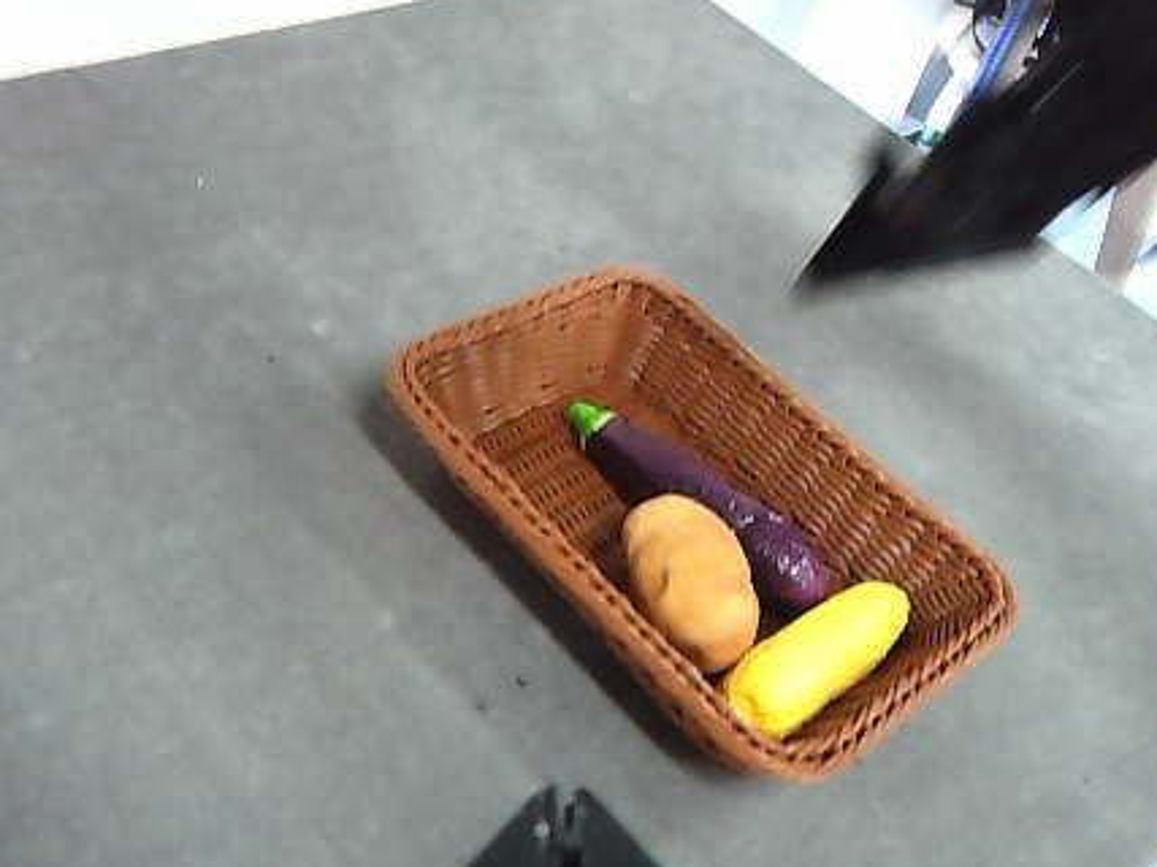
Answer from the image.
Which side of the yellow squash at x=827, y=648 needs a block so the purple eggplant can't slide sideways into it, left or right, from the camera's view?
left
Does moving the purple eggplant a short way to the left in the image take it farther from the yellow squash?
yes
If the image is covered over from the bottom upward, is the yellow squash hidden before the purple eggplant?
yes
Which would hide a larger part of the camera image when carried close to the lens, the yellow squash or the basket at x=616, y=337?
the basket
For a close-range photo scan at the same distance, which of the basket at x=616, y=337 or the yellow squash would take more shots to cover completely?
the basket
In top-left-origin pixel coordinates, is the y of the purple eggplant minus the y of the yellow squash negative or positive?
negative
